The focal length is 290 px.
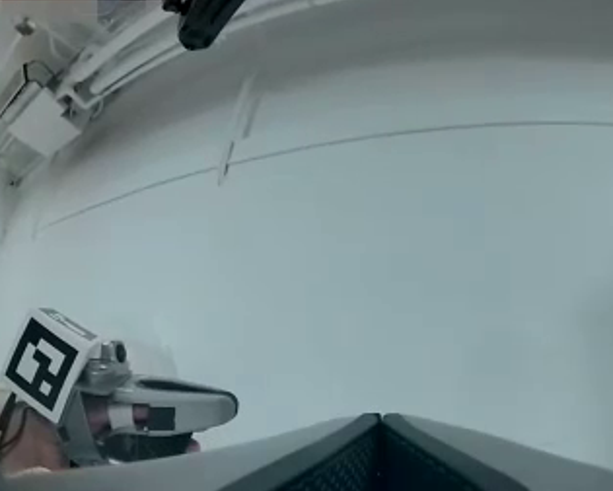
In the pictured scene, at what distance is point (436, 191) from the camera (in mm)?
915

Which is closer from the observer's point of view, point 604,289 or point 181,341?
point 604,289

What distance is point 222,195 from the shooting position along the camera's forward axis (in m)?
1.365

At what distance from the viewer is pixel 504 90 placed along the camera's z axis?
3.137ft

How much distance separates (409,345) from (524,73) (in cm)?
123.5

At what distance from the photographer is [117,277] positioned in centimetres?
153.4

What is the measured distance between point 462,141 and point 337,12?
1440 mm

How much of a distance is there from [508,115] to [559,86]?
1.033ft

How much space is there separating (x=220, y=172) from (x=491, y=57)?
53.72 inches

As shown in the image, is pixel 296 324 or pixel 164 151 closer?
pixel 296 324

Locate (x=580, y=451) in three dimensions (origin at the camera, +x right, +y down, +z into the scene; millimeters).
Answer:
(689, 546, 440)

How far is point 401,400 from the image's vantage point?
724 mm

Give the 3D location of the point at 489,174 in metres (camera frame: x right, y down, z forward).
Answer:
(0.599, -0.256, 0.853)

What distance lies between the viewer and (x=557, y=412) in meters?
0.514

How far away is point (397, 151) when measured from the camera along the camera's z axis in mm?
1048

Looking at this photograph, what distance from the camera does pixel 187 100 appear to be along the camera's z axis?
6.353 feet

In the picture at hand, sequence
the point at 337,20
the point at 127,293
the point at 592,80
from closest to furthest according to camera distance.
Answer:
the point at 592,80
the point at 127,293
the point at 337,20

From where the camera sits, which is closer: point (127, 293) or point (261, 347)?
point (261, 347)

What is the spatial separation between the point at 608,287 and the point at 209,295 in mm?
1392

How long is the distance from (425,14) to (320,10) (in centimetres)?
77.1

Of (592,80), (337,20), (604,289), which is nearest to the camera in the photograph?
(604,289)

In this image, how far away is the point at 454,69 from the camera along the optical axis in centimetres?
110.9

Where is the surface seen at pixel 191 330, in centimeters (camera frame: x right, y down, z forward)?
(-46.6, 32.5, 116.1)
